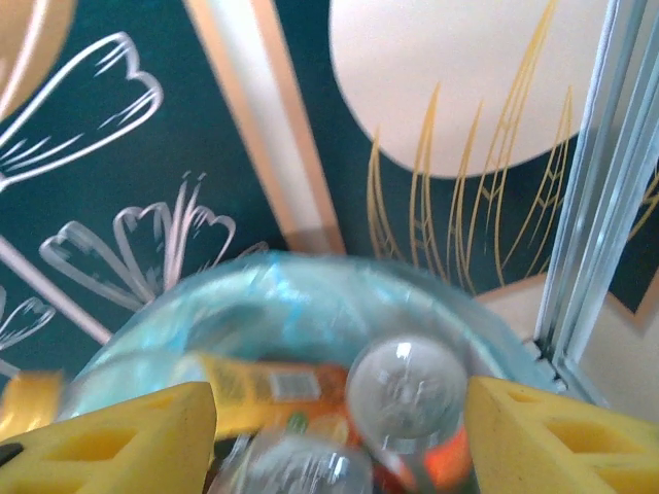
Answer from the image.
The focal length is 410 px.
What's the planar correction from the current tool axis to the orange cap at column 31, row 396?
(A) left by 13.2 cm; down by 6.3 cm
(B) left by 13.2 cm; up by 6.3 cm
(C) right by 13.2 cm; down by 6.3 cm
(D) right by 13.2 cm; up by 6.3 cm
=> A
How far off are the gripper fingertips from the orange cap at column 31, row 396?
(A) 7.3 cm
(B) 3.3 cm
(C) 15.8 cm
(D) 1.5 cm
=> C
